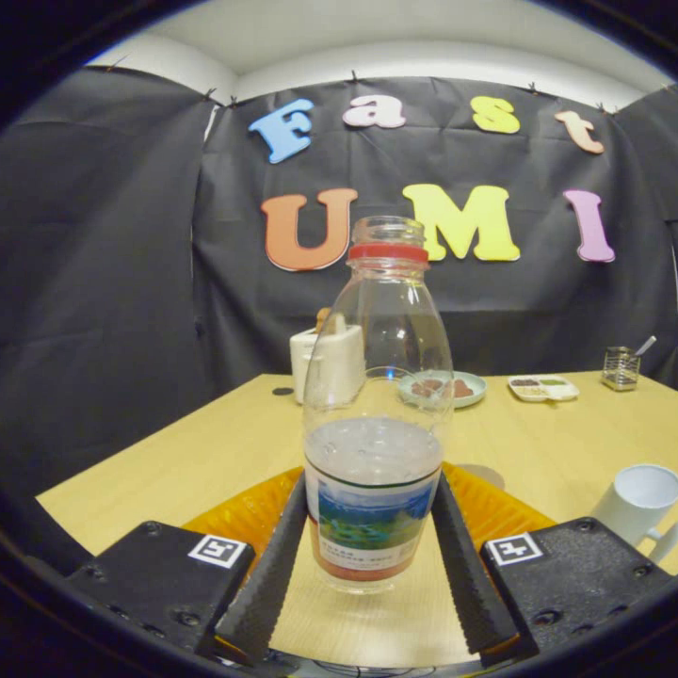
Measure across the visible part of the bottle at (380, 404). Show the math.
True span ≈ 5.3 cm
Edges: (303, 404), (452, 404)
Span in the image = 452 - 303 = 149 px
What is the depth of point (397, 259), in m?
0.103
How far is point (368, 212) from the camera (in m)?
0.825
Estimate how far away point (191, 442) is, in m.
0.418
